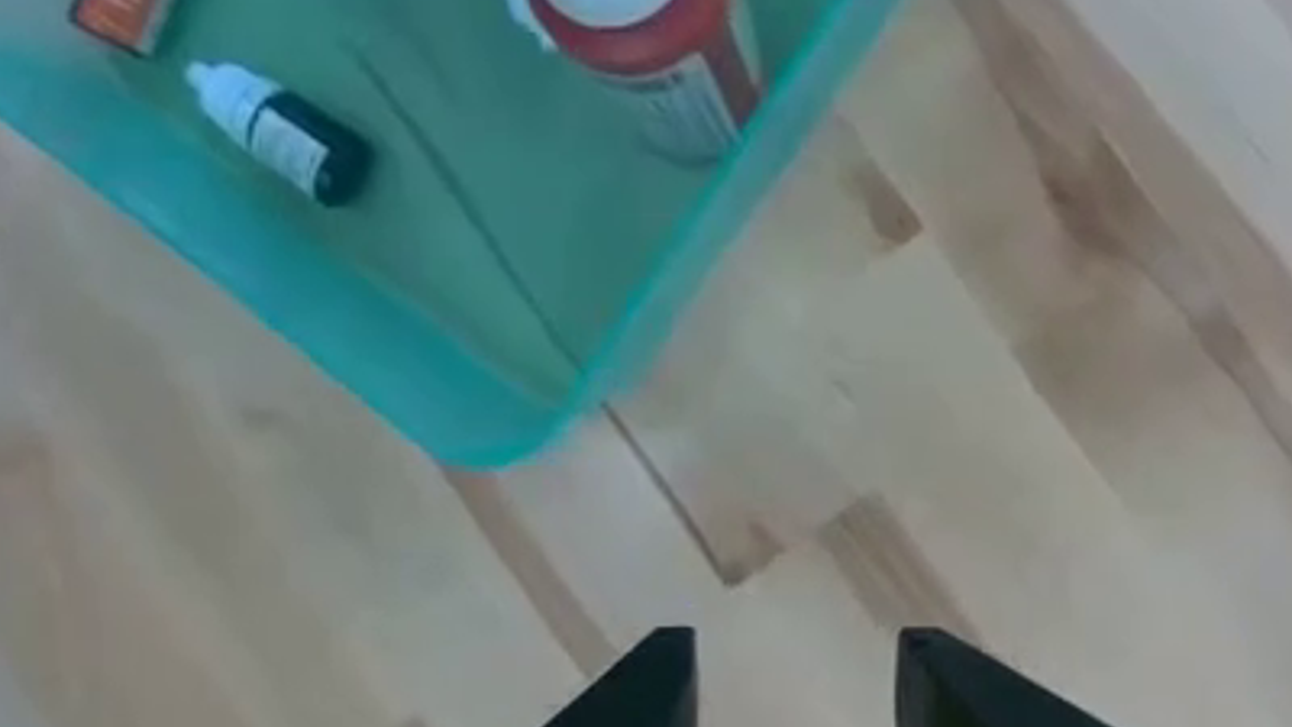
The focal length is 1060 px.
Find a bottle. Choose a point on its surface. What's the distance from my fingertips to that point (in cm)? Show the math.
Where the fingertips would meet: at (822, 687), depth ~ 10.9 cm
Bottle: at (282, 127), depth ~ 24.9 cm
Forward = object depth - fingertip depth = 24.9 - 10.9 = 14.0 cm
Right of the fingertips ~ -11.4 cm
Down from the fingertips ~ -10.9 cm
Total distance = sqrt(forward**2 + right**2 + down**2) = sqrt(14.0**2 + (-11.4)**2 + (-10.9)**2) = 21.1 cm
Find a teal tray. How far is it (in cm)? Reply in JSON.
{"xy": [482, 289], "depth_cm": 26.2}
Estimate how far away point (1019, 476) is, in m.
0.248
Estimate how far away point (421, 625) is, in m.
0.274
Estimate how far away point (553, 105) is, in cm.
25.6
